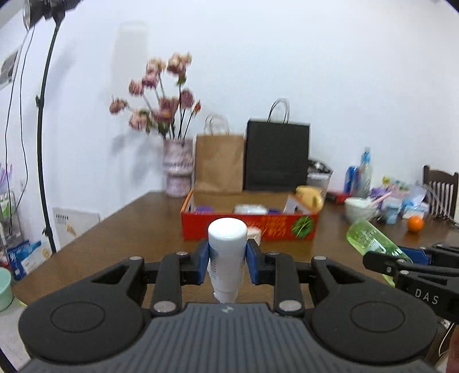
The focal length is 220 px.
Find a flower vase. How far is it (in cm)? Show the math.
Location: (177, 157)
Opposite edges: (163, 168), (193, 168)
Size in the image = 193 - 163 = 30 px
Physical size ≈ 12.0 cm
Distance = focal length * physical size / size in the image = 220 * 12.0 / 30 = 88.0 cm
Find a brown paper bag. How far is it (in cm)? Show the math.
Location: (219, 171)
Opposite edges: (195, 152), (243, 154)
Size in the image = sqrt((243 - 195)^2 + (154 - 152)^2) = 48 px
Physical size ≈ 20.3 cm
Distance = focal length * physical size / size in the image = 220 * 20.3 / 48 = 93.0 cm
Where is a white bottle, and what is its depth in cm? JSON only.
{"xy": [227, 232], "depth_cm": 13.1}
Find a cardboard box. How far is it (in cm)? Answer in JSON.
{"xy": [297, 223], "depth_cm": 48.2}
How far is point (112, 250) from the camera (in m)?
0.399
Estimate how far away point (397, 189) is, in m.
0.826
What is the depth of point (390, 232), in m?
0.527
